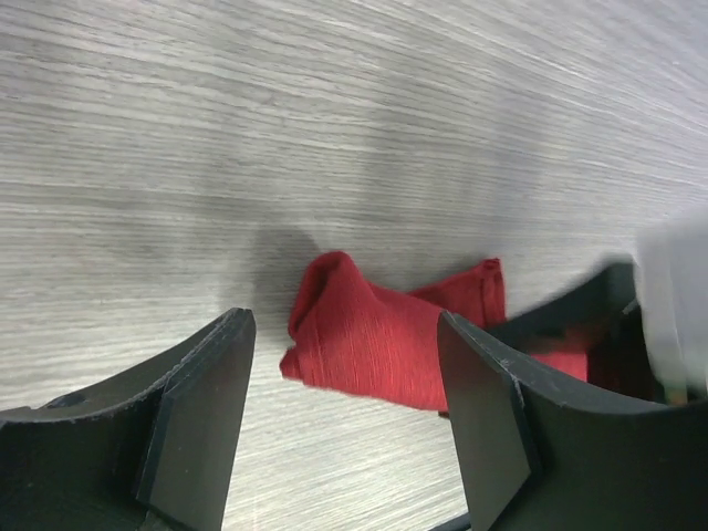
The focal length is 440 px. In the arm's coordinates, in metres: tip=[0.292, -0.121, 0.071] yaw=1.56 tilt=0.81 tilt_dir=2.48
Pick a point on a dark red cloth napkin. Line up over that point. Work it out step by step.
Dark red cloth napkin: pixel (365, 336)
Spot straight below the gripper: (274, 278)
Error right in the picture ≈ 0.019 m
Error up in the picture ≈ -0.017 m
Picture right, in the arm's axes = (cos(yaw), sin(yaw)) = (cos(1.56), sin(1.56)) = (0.011, 1.000)
Picture up, in the arm's axes = (-sin(yaw), cos(yaw)) = (-1.000, 0.011)
Move = error right · picture right + error up · picture up = 0.019 · (0.011, 1.000) + (-0.017) · (-1.000, 0.011) = (0.017, 0.019) m
New position = tip + move = (0.292, -0.121) + (0.017, 0.019) = (0.309, -0.102) m
Distance to move = √(0.017² + 0.019²) = 0.025 m
Lined up before moving (within 0.02 m)? 0.025 ≥ 0.02, so no
